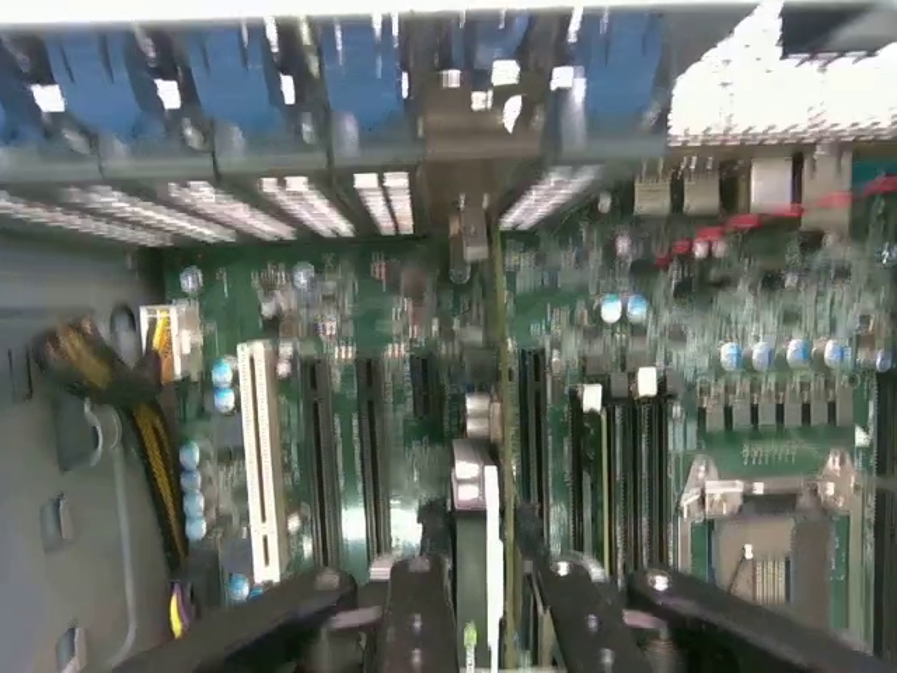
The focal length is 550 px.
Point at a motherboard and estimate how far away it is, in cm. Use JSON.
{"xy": [677, 368], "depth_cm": 21.6}
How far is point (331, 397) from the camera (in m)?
0.211
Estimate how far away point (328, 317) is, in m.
0.210
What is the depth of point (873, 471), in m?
0.222
